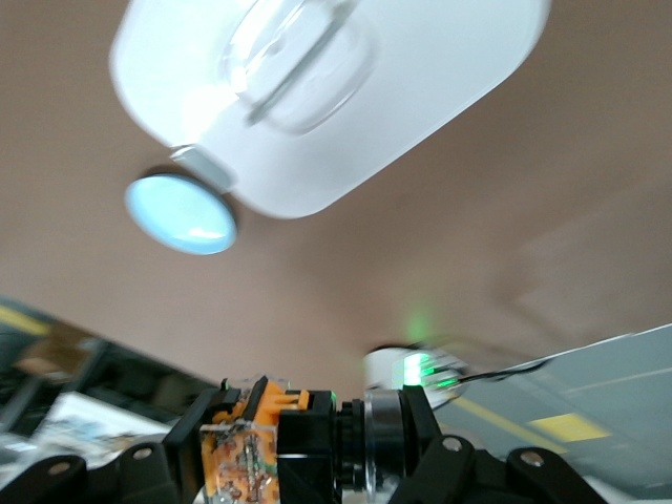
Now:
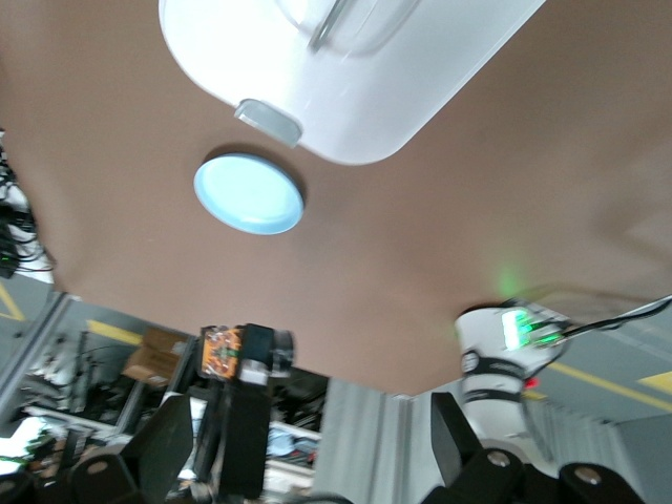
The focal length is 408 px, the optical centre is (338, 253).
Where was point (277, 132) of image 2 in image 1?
[211, 178]
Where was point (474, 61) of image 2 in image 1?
[388, 155]
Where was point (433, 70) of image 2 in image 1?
[354, 156]
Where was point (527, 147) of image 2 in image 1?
[440, 217]
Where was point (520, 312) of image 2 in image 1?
[425, 355]
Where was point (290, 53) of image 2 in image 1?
[231, 116]
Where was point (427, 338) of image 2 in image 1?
[340, 368]
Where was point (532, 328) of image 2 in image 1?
[433, 371]
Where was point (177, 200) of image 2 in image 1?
[108, 206]
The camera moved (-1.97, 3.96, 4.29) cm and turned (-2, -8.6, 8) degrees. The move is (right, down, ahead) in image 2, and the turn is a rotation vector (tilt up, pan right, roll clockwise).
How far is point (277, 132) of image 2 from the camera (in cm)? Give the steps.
In image 1: (211, 178)
Lens distortion: small
Corrected for the turn = (211, 178) rotated by (2, 8.6, -8) degrees = (265, 180)
Shift in y = 180 - 132 = 48 px
Pixels from centre = 180 - 253 = -73 px
Depth = (focal length * move down - pixels from centre * move ahead) / shift = (408 * 3.96 - (-73) * 4.29) / 48 = (1615.68 - (-313.17)) / 48 = 1928.85 / 48 = 40.2 cm
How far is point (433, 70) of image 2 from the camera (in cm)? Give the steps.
In image 1: (354, 156)
Lens distortion: small
Corrected for the turn = (354, 156) rotated by (2, 8.6, -8) degrees = (401, 134)
Shift in y = 134 - 70 = 64 px
Pixels from centre = 134 - 253 = -119 px
Depth = (focal length * move down - pixels from centre * move ahead) / shift = (408 * 3.96 - (-119) * 4.29) / 64 = (1615.68 - (-510.51)) / 64 = 2126.19 / 64 = 33.2 cm
